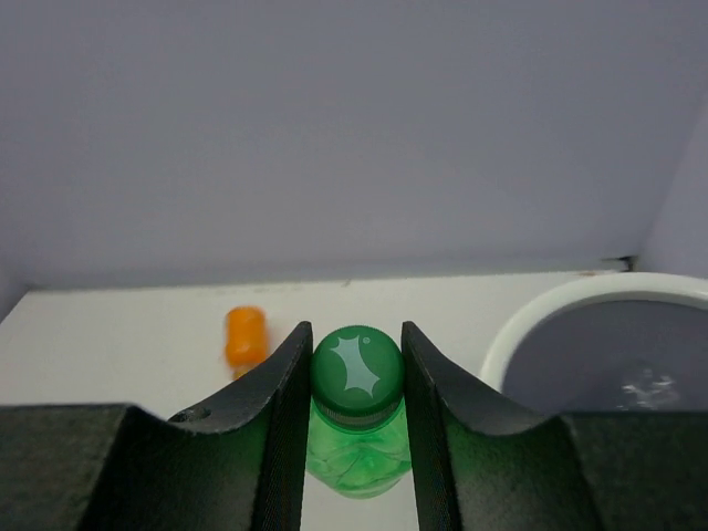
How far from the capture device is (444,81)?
0.551 m

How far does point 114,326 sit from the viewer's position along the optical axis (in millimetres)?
759

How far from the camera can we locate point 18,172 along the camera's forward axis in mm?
689

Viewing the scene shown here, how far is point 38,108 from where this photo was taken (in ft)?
2.007

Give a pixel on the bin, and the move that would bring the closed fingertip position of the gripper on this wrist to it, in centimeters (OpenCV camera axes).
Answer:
[575,310], offset (16.3, 1.1, 18.0)

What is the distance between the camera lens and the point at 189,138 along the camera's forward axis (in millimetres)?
629

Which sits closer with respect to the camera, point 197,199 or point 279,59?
point 279,59

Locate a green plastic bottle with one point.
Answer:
[356,443]

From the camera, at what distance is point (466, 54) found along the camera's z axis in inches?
20.75

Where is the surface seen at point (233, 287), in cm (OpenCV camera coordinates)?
(-23.4, 2.7, 79.1)

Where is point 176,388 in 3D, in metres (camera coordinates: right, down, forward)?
(-0.279, 0.174, 0.647)

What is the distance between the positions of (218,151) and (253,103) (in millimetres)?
97

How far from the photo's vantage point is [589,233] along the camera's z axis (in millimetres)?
702

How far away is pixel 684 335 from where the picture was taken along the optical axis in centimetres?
33.0

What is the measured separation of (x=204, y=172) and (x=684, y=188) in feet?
2.283

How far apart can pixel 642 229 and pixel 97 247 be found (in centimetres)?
93.9

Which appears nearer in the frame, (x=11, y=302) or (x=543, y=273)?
(x=543, y=273)

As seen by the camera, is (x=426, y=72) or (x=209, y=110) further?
(x=209, y=110)

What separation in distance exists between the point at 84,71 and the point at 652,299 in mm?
699
